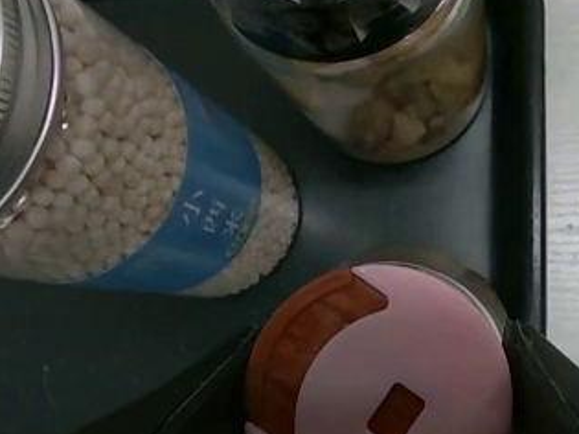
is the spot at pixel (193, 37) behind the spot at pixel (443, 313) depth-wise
yes
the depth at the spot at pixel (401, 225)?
around 0.241 metres
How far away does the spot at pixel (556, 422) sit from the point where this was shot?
around 0.087 metres
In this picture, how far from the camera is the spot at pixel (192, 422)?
around 0.098 metres
